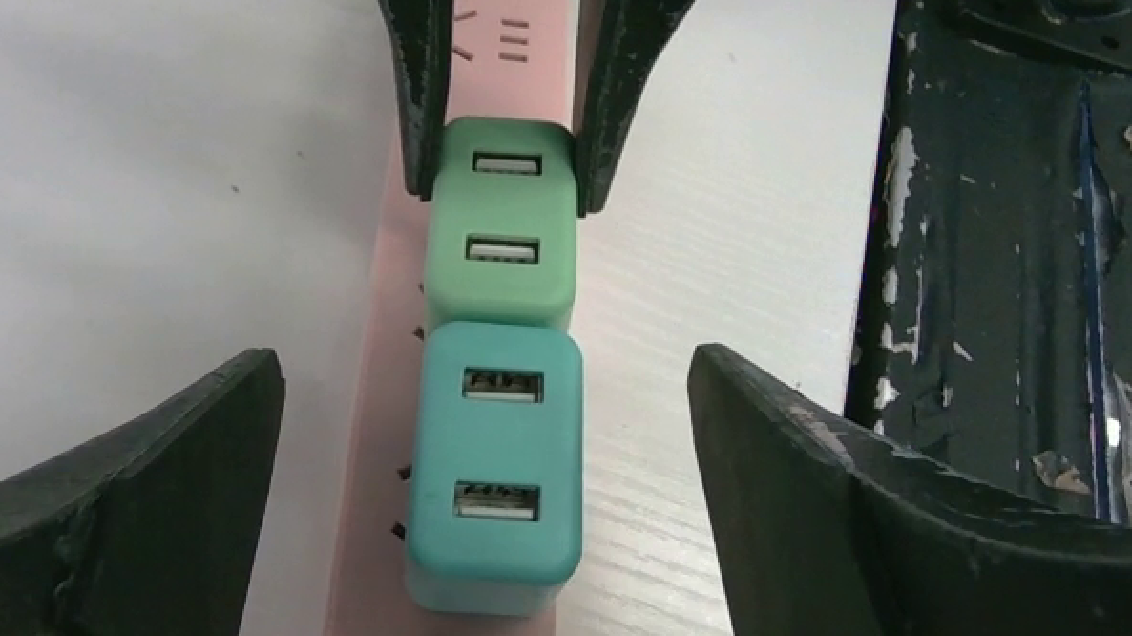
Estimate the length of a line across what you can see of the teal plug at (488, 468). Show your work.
Real size ≈ 2.5 cm
Endpoints: (414, 465), (581, 473)
Size in the image = √((581 - 414)² + (473 - 465)²) = 167 px
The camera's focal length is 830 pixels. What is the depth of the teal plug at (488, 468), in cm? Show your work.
Distance = focal length × real size / size in the image = 830 × 2.5 / 167 = 12.4 cm
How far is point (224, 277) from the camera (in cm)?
21.1
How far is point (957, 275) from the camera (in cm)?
23.9
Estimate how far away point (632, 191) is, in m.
0.241
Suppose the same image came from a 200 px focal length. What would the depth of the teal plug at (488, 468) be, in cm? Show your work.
Distance = focal length × real size / size in the image = 200 × 2.5 / 167 = 3.0 cm
